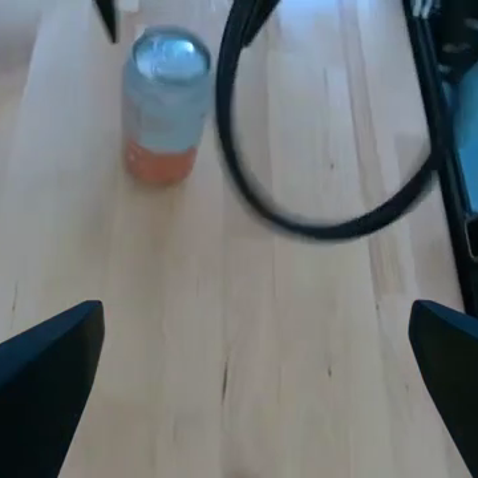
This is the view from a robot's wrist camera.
Q: Report the horizontal and vertical correction that brings the gripper in line with the can near (169,65).
A: 1.6 inches left, then 2.7 inches up
Q: How far forward until the jaws are level with the can near (169,65)?
A: 8.3 inches
